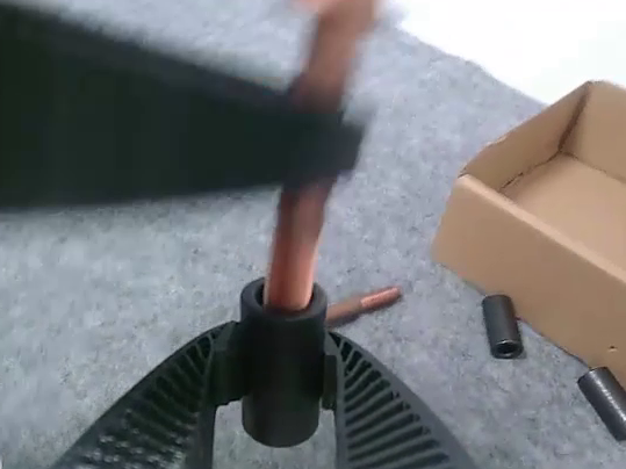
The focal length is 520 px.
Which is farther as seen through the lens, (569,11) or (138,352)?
(569,11)

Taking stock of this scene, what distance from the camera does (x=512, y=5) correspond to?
0.49 m

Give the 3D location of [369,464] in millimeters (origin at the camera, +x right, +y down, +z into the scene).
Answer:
(9, 37, 83)

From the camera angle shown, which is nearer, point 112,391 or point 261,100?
point 261,100

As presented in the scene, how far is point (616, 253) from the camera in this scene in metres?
0.37

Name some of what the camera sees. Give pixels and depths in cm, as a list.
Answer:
- sleeve [279, 315]: 10.7 cm

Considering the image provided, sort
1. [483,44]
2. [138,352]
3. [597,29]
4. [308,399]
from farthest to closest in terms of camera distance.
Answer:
[483,44] → [597,29] → [138,352] → [308,399]

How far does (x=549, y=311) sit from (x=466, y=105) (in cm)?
24.6

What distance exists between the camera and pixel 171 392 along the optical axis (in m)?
0.10

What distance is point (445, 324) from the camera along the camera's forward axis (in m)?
0.32

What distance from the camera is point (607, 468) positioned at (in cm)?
26.3

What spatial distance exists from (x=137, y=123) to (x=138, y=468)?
56 mm

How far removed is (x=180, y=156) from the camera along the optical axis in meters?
0.10

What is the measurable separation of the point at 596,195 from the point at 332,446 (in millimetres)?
289

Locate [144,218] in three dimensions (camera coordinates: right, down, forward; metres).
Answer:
(-0.114, -0.011, 0.356)

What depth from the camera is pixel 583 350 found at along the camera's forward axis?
11.81 inches

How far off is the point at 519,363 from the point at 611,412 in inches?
1.97

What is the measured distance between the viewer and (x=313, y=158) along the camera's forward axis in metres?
0.10
